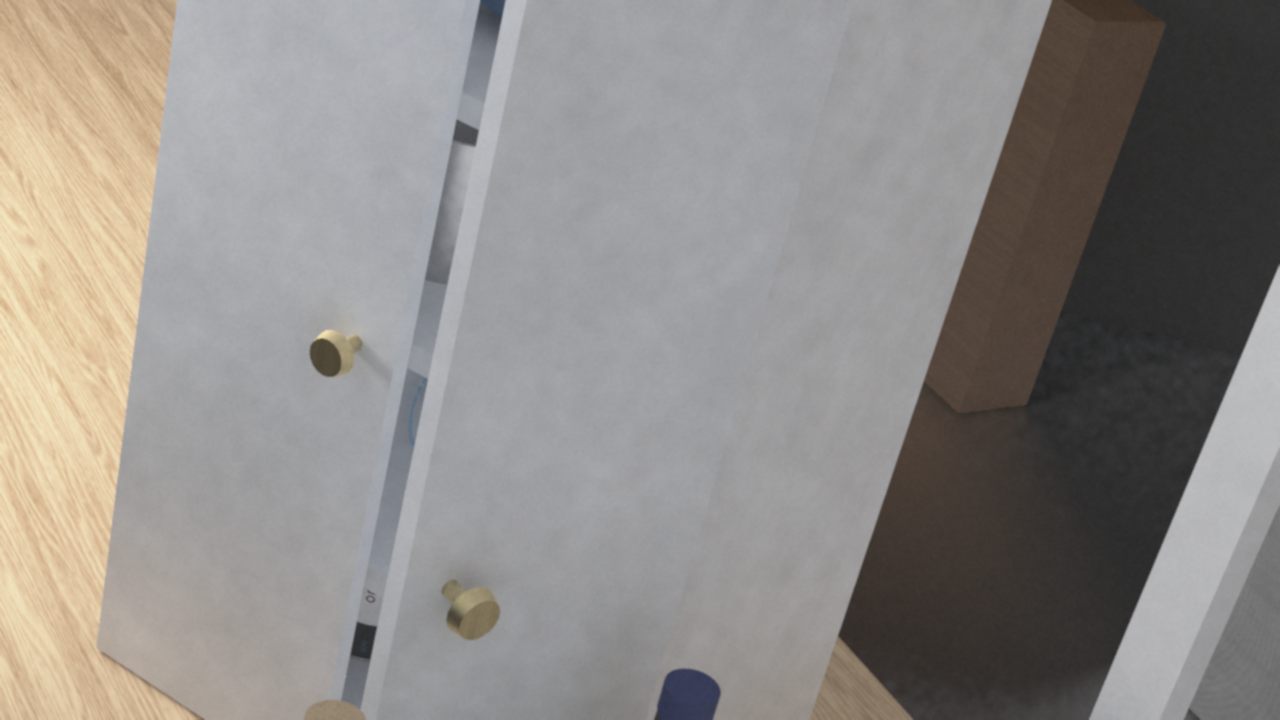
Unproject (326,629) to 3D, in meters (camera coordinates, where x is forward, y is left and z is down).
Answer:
(1.360, 0.197, 0.170)

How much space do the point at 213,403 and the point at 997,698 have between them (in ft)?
5.71

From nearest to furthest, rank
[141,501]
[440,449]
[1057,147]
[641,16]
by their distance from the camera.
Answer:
[641,16], [440,449], [141,501], [1057,147]

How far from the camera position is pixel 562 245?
100.2 cm

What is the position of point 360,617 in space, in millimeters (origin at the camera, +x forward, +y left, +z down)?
(1498, 194, 179)

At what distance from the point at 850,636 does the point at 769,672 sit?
1.49m

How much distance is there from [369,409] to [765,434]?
0.24 metres

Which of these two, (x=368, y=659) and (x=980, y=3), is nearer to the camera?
(x=980, y=3)

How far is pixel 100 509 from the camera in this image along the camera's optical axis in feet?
5.35

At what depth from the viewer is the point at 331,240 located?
4.108 ft

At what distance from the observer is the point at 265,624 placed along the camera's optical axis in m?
1.39

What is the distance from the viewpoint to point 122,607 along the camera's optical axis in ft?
4.79

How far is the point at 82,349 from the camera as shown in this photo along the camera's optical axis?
5.957 feet

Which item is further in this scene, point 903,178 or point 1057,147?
point 1057,147

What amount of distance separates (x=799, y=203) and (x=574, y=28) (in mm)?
212

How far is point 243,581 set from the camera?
1.39m

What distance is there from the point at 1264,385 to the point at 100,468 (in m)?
1.25

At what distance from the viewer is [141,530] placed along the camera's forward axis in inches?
56.10

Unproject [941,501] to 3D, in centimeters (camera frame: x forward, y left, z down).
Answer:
(326.8, -45.6, 21.4)

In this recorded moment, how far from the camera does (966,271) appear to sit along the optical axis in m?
3.46

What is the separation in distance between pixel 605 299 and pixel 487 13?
1.051 feet

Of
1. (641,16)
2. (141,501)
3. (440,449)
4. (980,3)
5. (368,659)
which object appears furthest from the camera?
(368,659)
